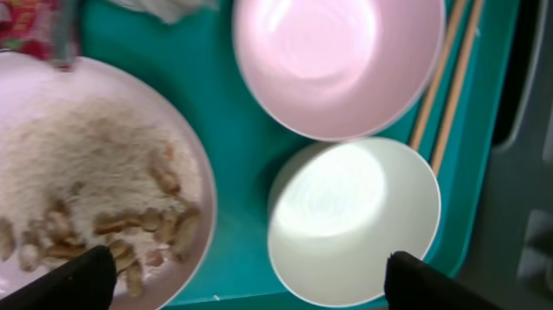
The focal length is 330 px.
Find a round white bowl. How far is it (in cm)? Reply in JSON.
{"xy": [355, 197], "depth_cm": 25.4}
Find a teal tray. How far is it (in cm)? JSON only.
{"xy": [177, 56], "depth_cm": 20.5}
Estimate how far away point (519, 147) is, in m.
0.236
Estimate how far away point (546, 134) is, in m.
0.220
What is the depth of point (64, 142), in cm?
19.4
